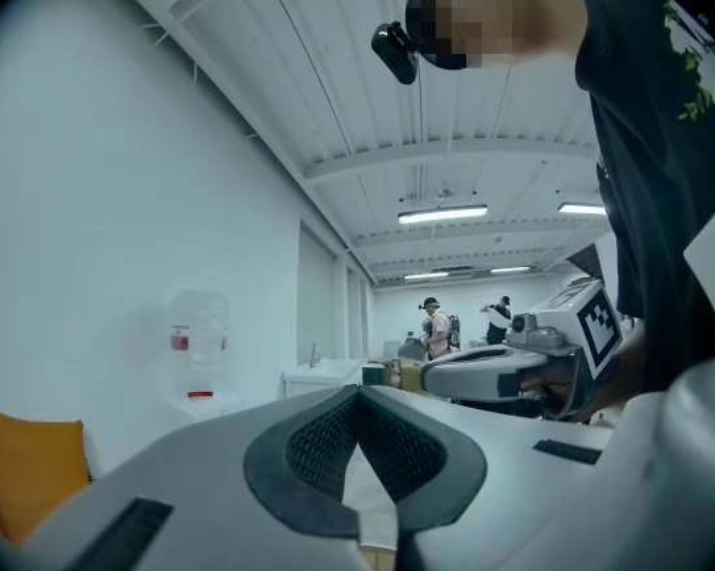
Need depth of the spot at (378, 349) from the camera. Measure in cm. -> 495.7 cm.
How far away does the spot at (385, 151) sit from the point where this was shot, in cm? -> 204.4 cm.
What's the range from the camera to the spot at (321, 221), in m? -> 3.352 m.
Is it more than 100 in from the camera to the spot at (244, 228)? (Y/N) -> N.
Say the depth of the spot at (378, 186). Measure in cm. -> 265.7 cm.
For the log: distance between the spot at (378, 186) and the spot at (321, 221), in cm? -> 118.2 cm.
